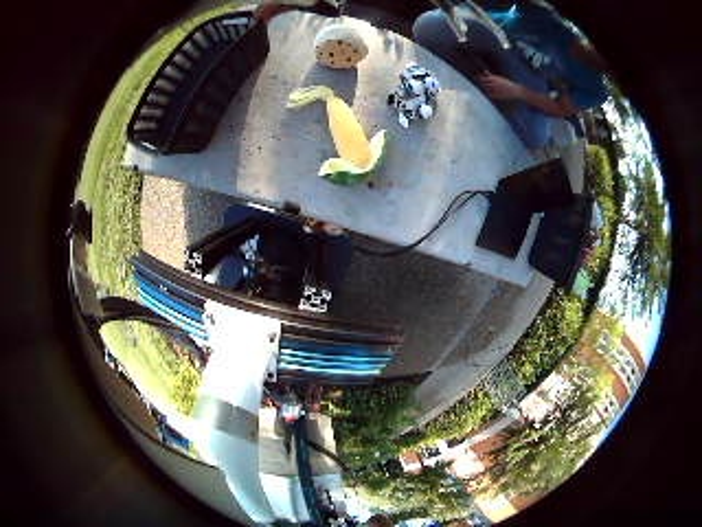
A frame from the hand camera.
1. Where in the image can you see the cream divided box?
I can't see the cream divided box here.
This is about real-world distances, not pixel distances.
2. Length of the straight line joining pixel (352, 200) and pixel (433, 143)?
Approx. 10.4 inches.
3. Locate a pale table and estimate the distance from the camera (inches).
(453, 165), 15.9 inches
